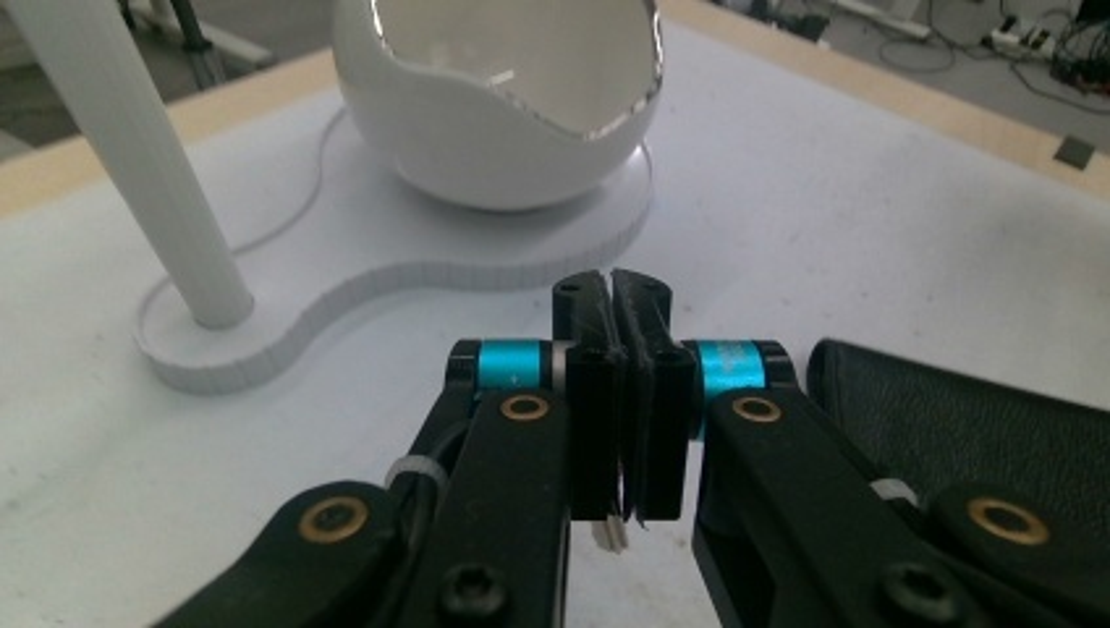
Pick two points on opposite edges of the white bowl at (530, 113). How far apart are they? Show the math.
Physical span ~ 11.5 cm
Edges: (349, 105), (653, 105)
Span in pixels = 653 - 349 = 304 px
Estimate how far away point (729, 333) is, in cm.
24.3
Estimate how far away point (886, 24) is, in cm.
215.9
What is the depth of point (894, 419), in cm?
20.4
